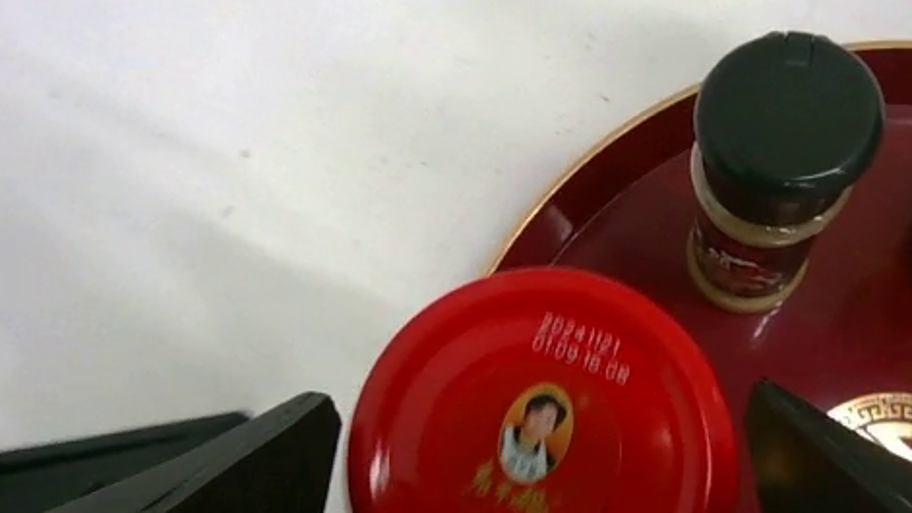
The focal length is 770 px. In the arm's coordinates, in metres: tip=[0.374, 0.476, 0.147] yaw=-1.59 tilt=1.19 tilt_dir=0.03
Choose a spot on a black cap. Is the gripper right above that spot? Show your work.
Black cap: at (790, 107)
Spot straight below the gripper: (539, 407)
Gap right in the picture ~ 0.055 m
Gap up in the picture ~ 0.065 m
Picture right, in the arm's axes = (cos(yaw), sin(yaw)) = (cos(-1.59), sin(-1.59)) = (-0.019, -1.000)
Picture up, in the arm's axes = (-sin(yaw), cos(yaw)) = (1.000, -0.019)
Move = gap right * picture right + gap up * picture up = 0.055 * (-0.019, -1.000) + 0.065 * (1.000, -0.019) = (0.064, -0.056) m
Target = tip + move = (0.374, 0.476) + (0.064, -0.056) = (0.438, 0.420) m
Length of the move = sqrt(0.064**2 + (-0.056)**2) = 0.085 m
Lined up (within 0.02 m)? 0.085 >= 0.02, so no
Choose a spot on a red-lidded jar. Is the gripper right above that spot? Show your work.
Red-lidded jar: at (543, 452)
Spot straight below the gripper: (539, 407)
Gap right in the picture ~ 0.005 m
Gap up in the picture ~ -0.012 m
Picture right, in the arm's axes = (cos(yaw), sin(yaw)) = (cos(-1.59), sin(-1.59)) = (-0.019, -1.000)
Picture up, in the arm's axes = (-sin(yaw), cos(yaw)) = (1.000, -0.019)
Move = gap right * picture right + gap up * picture up = 0.005 * (-0.019, -1.000) + (-0.012) * (1.000, -0.019) = (-0.012, -0.005) m
Target = tip + move = (0.374, 0.476) + (-0.012, -0.005) = (0.362, 0.471) m
Length of the move = sqrt((-0.012)**2 + (-0.005)**2) = 0.013 m
Lined up (within 0.02 m)? 0.013 < 0.02, so yes
